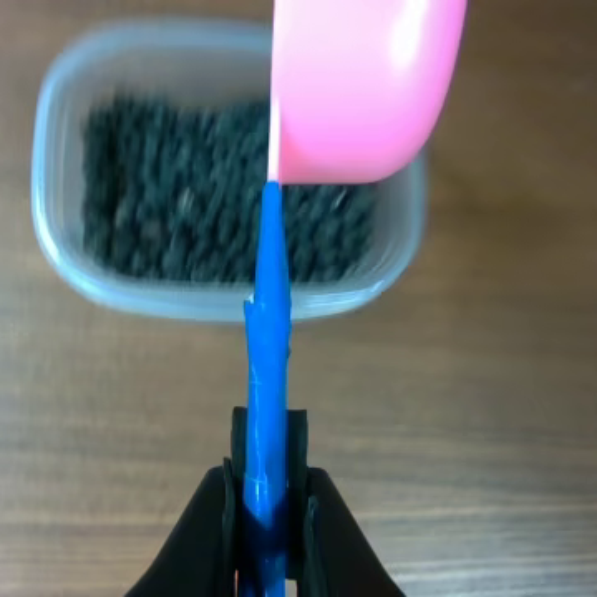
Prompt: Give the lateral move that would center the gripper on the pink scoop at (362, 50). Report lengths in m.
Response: Roughly 0.018 m right.

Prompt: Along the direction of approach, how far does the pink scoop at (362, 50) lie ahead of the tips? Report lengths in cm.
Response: 4.3 cm in the pointing direction.

